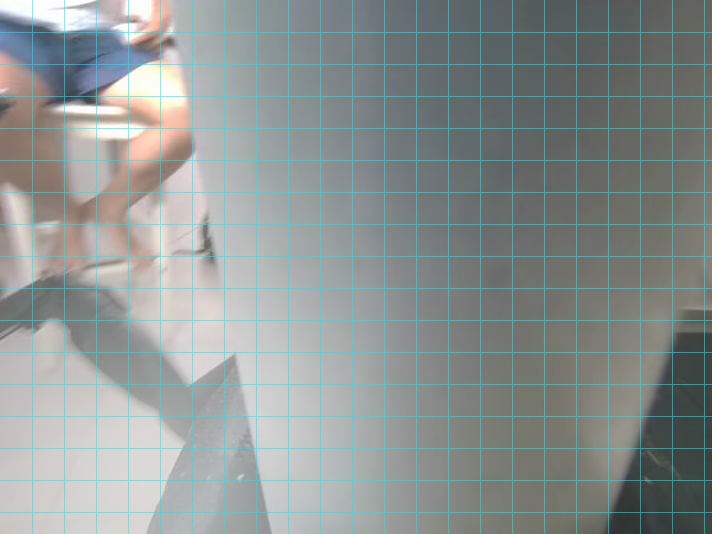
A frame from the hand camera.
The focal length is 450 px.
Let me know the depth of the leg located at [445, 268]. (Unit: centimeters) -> The depth is 4.8 cm.
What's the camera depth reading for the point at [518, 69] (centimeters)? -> Depth: 4.3 cm.
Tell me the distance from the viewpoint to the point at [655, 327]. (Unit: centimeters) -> I'd say 5.5 cm.
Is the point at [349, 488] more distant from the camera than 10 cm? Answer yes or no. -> No.
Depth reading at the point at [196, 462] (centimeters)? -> Looks like 6.0 cm.
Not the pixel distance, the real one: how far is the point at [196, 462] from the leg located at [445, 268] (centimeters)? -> 4.3 cm
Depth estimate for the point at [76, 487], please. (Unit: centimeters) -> 87.2 cm.
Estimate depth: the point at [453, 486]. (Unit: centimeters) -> The depth is 6.0 cm.
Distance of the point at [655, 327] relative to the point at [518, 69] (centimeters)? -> It's about 3.7 cm.
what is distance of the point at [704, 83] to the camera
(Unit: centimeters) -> Depth: 4.5 cm.
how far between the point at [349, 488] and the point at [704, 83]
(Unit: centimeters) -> Approximately 6.3 cm.
